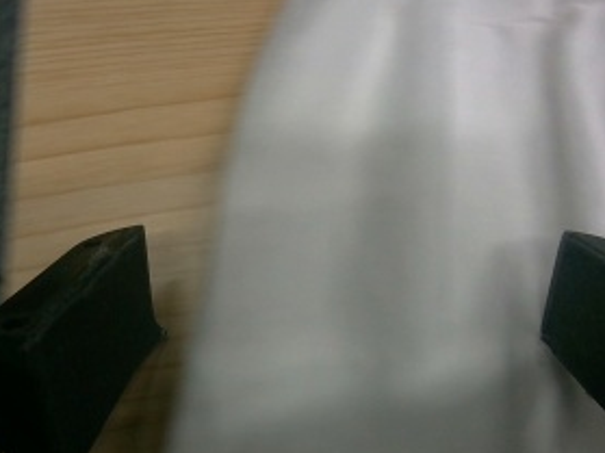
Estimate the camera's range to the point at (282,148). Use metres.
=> Around 0.118 m
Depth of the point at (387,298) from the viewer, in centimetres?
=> Around 10.2 cm
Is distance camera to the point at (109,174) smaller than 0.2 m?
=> Yes
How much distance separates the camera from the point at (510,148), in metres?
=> Around 0.119 m
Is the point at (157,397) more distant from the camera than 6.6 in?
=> No
